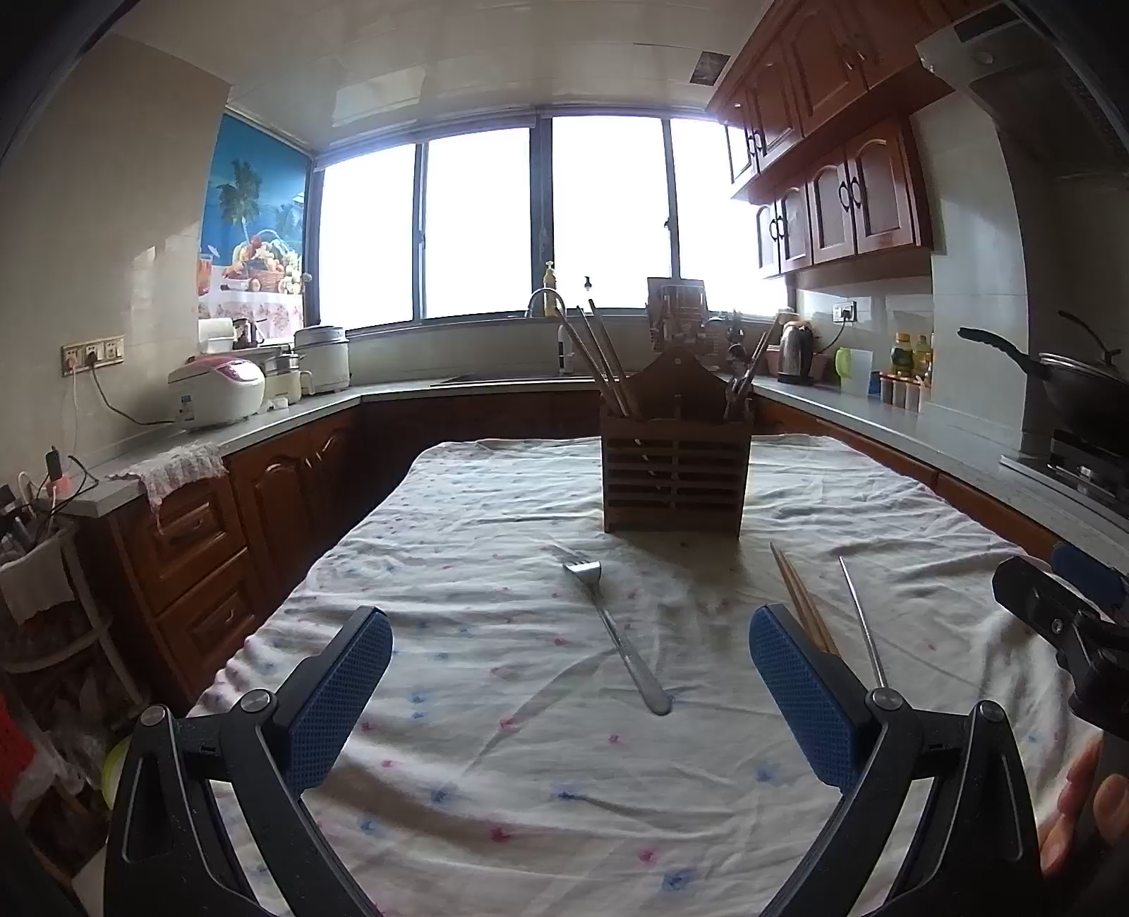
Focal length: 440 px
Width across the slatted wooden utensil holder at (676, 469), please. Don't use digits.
Six inches
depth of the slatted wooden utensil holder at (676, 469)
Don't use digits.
Nineteen inches
